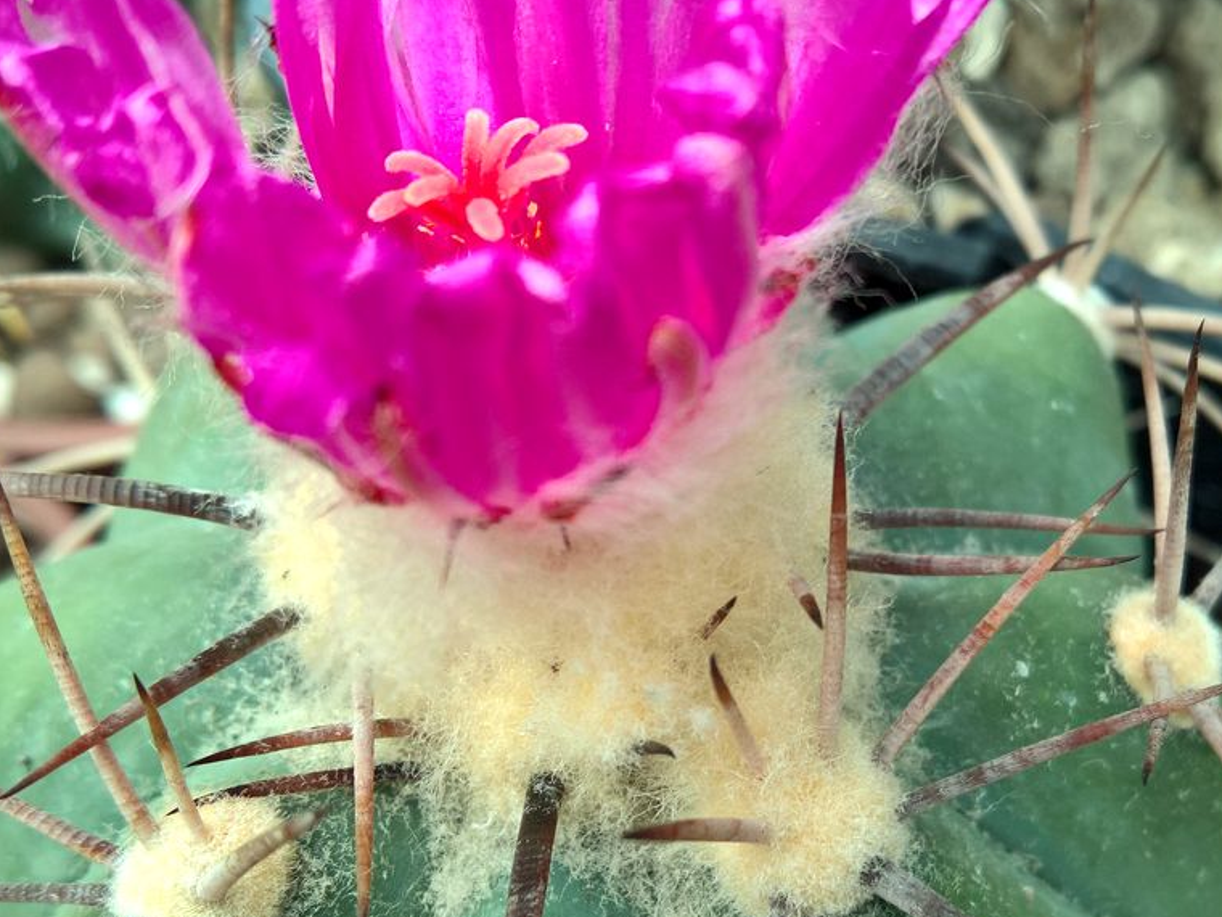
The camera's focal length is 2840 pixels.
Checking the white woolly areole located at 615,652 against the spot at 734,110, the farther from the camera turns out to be the white woolly areole located at 615,652.
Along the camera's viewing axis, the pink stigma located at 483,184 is 14.2 cm out.
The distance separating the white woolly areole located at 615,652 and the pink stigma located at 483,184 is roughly 2.5 cm.
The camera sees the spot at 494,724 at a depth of 14.5 cm.
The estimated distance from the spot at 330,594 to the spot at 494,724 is 1.2 cm.
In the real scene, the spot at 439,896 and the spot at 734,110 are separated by 4.6 cm, point to point.
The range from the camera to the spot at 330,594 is 14.9 cm.
